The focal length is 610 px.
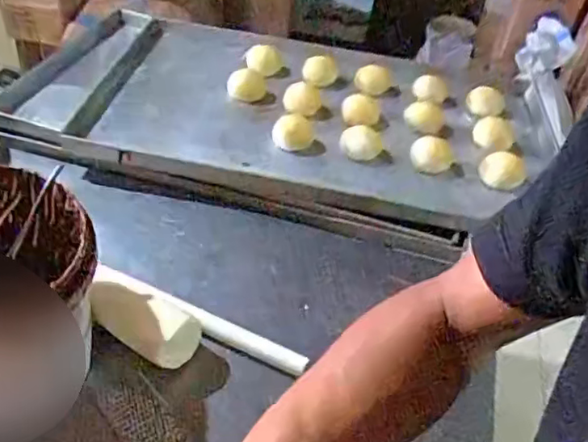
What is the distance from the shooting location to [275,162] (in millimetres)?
877

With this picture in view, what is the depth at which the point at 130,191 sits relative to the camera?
835mm

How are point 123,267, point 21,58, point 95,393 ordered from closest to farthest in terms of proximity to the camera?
point 95,393 < point 123,267 < point 21,58

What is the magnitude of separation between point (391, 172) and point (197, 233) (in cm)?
32.1

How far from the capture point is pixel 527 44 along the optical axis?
1.858 m

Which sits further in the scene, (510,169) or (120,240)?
(510,169)

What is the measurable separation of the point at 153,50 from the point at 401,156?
0.512 metres

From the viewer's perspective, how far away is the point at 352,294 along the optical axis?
77.5 cm

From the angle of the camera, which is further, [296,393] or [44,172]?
[44,172]

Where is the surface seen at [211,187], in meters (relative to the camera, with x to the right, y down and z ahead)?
(-0.115, -0.045, 0.836)

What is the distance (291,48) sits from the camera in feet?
3.863

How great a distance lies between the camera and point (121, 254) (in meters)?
0.731

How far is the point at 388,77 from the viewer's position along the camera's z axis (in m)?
1.165

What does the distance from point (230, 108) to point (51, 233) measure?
1.519 ft

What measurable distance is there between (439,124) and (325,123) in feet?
0.671

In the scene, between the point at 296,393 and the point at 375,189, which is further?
the point at 375,189

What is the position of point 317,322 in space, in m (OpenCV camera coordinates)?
(0.029, 0.127, 0.755)

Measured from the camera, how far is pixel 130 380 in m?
0.590

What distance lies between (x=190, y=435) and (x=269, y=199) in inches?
14.16

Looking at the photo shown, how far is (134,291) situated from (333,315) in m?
0.255

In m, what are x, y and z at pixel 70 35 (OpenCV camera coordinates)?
(-0.956, -0.792, 2.592)

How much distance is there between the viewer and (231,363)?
638 mm

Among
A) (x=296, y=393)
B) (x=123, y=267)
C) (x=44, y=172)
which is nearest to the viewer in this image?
(x=296, y=393)
